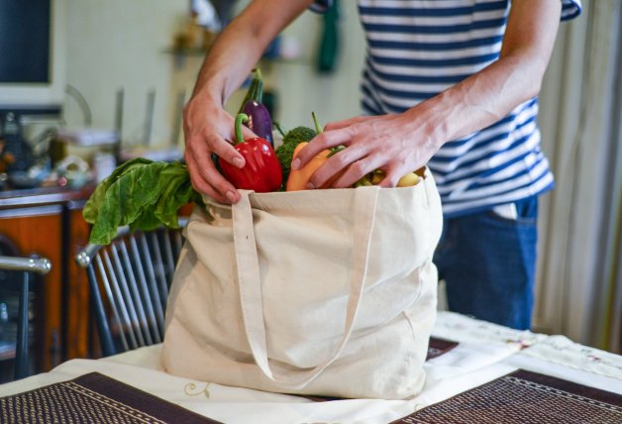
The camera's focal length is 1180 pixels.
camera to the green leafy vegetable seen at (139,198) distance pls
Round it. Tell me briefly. 6 ft.
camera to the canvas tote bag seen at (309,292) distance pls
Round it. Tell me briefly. 5 ft.
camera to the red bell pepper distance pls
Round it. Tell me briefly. 5 ft.
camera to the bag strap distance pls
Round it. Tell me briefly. 5 ft.
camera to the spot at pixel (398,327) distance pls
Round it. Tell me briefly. 5 ft.
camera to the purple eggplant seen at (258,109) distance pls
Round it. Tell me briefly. 6 ft.
